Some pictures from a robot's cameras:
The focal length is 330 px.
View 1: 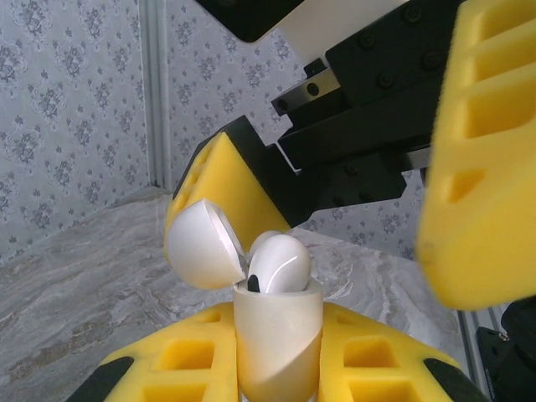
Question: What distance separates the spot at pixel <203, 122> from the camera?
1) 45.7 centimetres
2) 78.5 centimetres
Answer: 2

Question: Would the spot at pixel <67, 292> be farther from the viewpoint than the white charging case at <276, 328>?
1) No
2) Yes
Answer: 2

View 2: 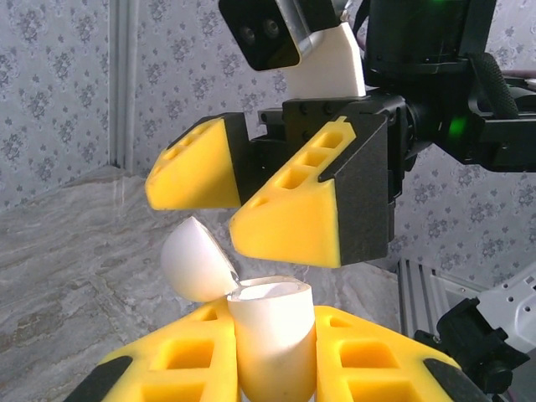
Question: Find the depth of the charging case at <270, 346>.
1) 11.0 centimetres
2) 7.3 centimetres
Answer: 2

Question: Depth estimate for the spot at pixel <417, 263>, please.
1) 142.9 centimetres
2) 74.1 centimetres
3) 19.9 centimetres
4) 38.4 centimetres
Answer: 2

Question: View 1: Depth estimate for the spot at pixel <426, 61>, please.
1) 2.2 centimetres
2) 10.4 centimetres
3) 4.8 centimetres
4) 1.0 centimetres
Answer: 2

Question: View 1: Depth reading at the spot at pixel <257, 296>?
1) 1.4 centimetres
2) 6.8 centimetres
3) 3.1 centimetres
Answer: 2

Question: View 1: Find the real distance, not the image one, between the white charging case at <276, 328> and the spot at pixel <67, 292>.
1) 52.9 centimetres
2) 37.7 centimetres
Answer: 1

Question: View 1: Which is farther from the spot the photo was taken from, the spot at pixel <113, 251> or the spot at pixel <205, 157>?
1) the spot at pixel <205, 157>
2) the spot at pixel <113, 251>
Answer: 2

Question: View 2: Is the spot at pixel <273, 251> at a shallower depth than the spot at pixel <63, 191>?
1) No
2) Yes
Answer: 2

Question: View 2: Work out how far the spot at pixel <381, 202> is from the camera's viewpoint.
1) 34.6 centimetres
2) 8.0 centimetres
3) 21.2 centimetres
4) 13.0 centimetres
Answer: 4

